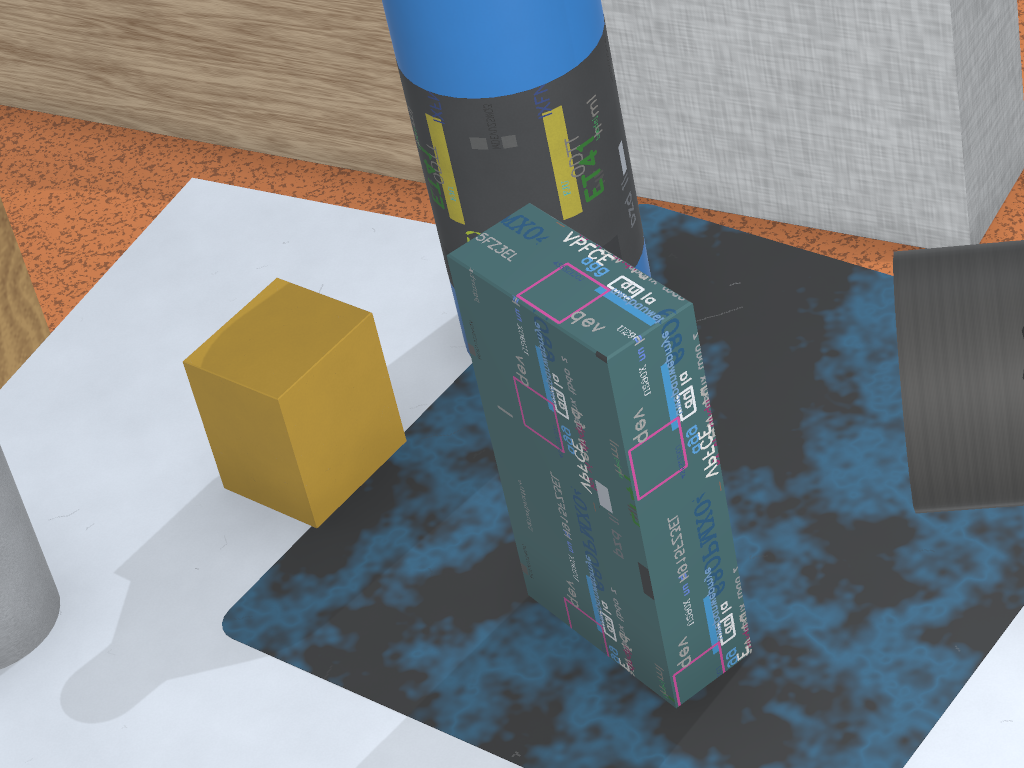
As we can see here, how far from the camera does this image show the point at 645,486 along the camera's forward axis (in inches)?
39.09

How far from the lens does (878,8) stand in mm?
2495

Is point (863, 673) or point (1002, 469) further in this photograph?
point (863, 673)

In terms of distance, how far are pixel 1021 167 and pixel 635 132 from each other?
378mm

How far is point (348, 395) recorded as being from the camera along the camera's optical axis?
3.825 feet

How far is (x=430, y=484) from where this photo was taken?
118.5cm

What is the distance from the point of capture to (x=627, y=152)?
3.897 ft

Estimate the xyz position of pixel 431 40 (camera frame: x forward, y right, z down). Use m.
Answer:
(1.110, -0.032, -0.137)

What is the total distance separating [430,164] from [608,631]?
0.220 meters

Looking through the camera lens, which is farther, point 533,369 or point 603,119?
point 603,119

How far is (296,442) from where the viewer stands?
114.7 cm

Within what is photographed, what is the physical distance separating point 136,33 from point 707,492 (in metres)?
2.024

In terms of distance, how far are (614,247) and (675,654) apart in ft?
0.703

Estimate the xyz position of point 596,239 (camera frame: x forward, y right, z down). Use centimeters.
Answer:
(117.9, 3.6, -6.1)

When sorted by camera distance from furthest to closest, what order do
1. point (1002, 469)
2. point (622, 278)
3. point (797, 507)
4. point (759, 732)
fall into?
point (797, 507)
point (759, 732)
point (622, 278)
point (1002, 469)

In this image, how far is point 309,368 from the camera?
1.140 meters

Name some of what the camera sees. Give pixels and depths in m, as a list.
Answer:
- block (296,401): 1.139 m

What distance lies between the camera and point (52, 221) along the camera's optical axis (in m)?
2.951
